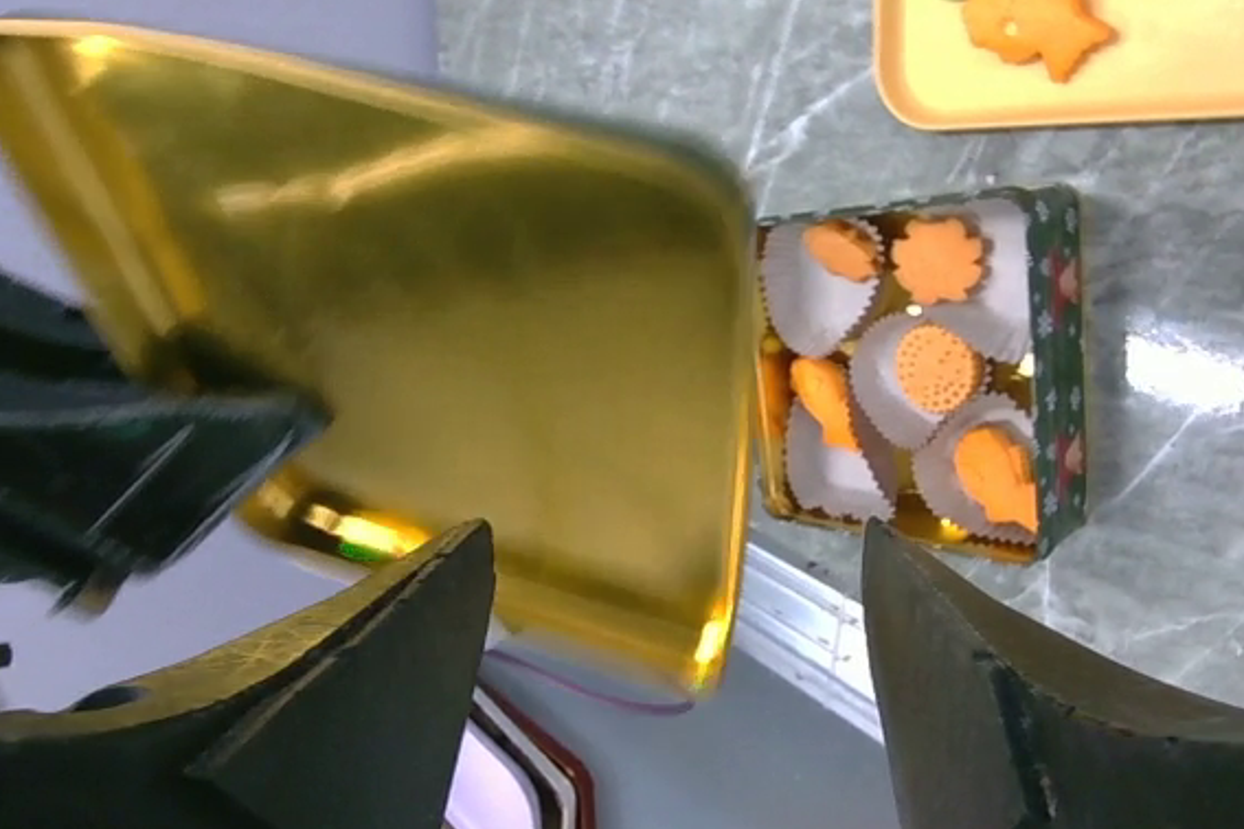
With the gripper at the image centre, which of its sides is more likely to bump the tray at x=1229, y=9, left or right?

Right.

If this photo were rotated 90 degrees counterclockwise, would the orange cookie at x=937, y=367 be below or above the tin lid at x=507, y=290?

Above.

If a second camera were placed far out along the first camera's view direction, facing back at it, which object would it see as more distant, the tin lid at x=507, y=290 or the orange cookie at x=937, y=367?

The tin lid.

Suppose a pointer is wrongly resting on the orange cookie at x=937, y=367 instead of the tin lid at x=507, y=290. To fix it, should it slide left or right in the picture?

Left.

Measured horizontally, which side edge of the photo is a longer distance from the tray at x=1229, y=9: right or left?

Left.

